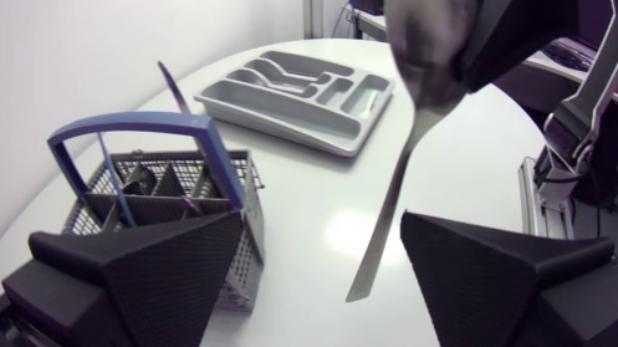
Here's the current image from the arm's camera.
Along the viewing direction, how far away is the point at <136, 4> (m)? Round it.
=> 0.53 m or so.
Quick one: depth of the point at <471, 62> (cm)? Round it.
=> It's roughly 7 cm from the lens.
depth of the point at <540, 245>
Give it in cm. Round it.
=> Its depth is about 5 cm.
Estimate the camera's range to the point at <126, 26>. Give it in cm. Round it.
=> It's roughly 53 cm from the lens.
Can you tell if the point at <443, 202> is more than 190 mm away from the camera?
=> Yes.
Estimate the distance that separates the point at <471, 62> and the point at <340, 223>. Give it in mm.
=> Estimated: 329 mm.
